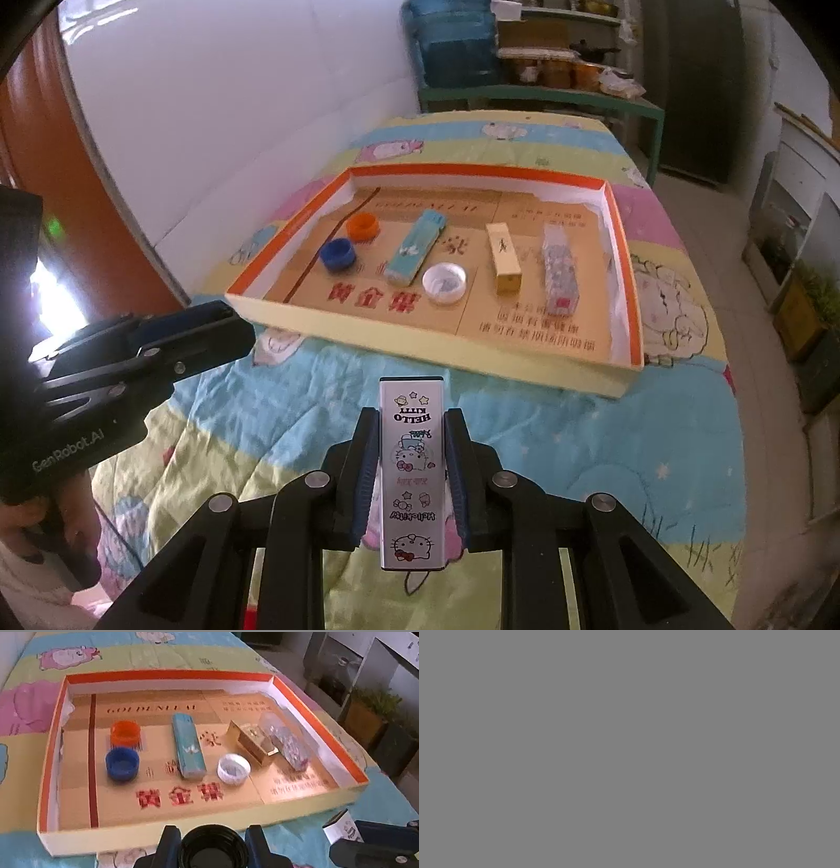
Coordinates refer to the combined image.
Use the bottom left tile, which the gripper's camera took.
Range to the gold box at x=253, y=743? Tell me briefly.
Somewhere near 28.3 centimetres.

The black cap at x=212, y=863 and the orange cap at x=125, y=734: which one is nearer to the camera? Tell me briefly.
The black cap, I think.

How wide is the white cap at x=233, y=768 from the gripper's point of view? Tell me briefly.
Best guess: 3.2 centimetres.

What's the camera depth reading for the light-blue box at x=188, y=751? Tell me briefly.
Roughly 25.8 centimetres from the viewpoint.

